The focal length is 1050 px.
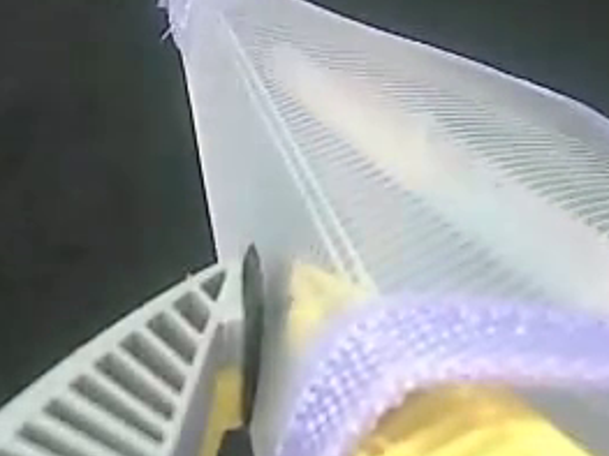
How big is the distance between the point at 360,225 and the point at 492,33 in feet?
0.715

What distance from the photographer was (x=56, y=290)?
31.8 cm

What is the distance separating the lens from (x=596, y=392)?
0.110 m

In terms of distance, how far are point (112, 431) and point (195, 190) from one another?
22.7cm

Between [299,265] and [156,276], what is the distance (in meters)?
0.187

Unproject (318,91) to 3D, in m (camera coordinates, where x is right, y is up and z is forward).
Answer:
(0.002, 0.024, 0.188)

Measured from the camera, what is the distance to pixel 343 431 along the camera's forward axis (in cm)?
10.3

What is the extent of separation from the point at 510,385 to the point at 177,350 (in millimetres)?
36

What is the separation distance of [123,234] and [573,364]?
231mm

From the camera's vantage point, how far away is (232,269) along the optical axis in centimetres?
14.0

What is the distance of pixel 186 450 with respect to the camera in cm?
10.7

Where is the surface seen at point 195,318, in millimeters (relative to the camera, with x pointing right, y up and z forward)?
(-13, -11, 128)

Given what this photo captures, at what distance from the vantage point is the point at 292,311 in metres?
0.130

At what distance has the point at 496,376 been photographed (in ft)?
0.342

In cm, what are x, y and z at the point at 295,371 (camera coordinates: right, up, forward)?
(-0.1, -1.5, 11.5)

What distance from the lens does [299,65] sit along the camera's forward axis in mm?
198

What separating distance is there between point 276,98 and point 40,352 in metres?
0.163

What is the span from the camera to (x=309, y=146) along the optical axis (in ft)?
0.539
